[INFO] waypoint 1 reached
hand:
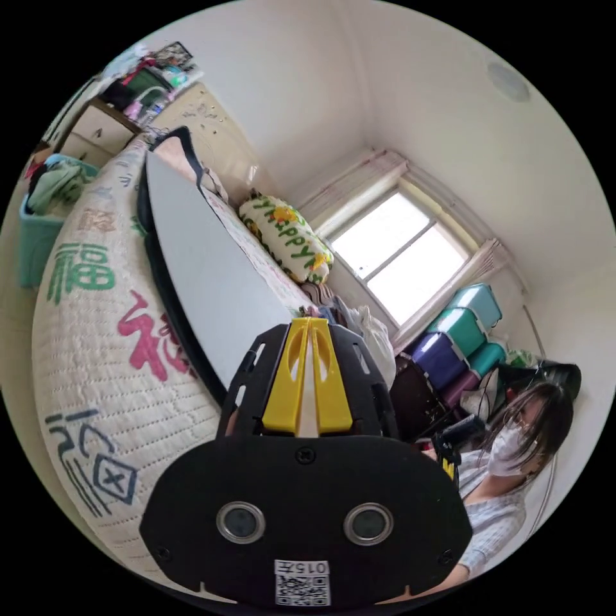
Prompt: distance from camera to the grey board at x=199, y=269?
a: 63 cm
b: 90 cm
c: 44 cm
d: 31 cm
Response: d

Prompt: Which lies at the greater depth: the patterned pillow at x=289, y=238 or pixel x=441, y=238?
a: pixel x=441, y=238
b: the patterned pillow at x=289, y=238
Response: a

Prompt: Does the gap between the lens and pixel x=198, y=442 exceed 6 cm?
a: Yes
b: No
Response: a

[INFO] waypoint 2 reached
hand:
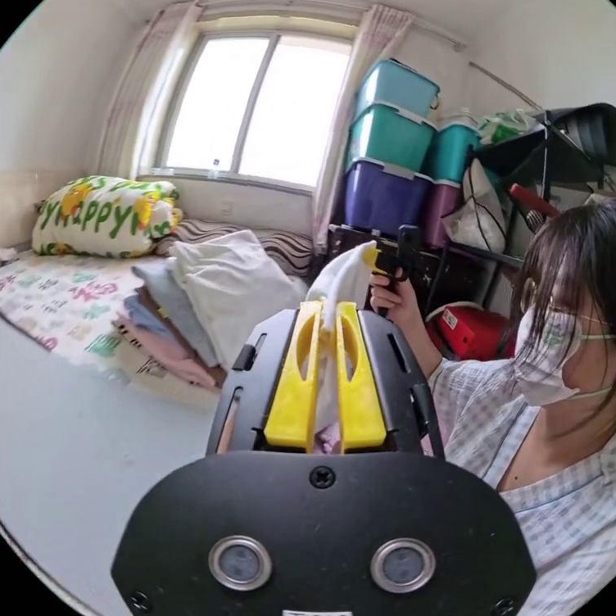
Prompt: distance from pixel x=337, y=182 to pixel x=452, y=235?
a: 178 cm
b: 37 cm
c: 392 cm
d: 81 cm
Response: d

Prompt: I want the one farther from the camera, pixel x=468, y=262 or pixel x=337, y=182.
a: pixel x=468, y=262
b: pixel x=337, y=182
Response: b

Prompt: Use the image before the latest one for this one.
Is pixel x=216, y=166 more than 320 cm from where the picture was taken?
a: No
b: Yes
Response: a

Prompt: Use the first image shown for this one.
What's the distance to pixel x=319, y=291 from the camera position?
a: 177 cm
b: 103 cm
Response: a

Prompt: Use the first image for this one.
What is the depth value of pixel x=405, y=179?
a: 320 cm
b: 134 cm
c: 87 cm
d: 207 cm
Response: d

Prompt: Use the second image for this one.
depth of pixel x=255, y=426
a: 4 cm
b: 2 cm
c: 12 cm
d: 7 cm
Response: d

